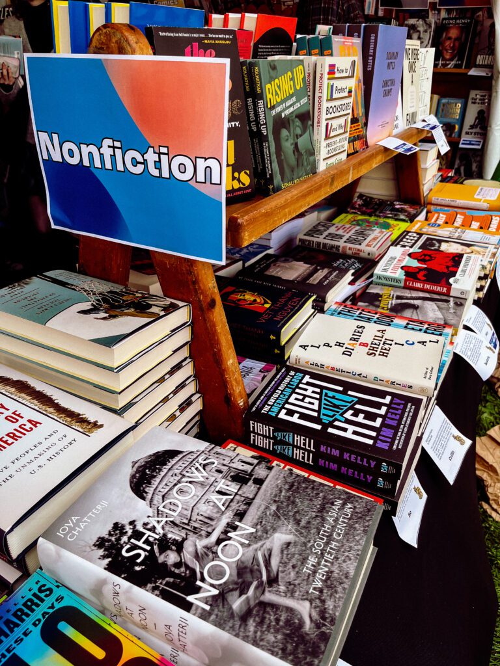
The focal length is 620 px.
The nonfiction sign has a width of 11 inches.
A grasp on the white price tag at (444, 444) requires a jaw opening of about 3 inches.
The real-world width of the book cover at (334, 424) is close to 5 inches.
